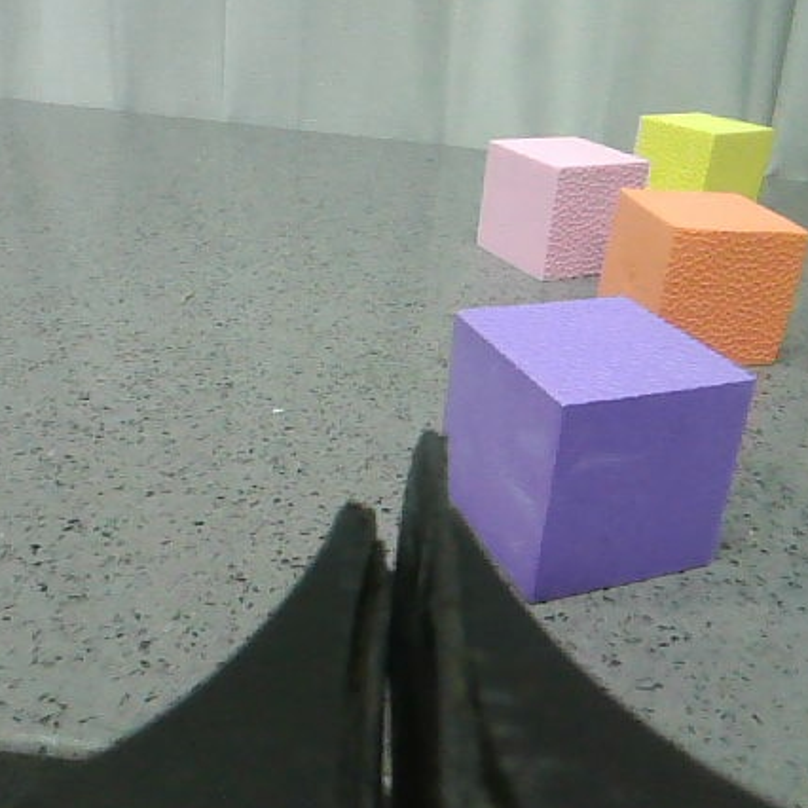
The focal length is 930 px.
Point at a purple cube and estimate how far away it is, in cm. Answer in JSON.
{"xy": [594, 423], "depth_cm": 22.6}
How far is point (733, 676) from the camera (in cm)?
22.7
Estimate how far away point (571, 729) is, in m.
0.070
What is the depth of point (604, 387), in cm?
23.0
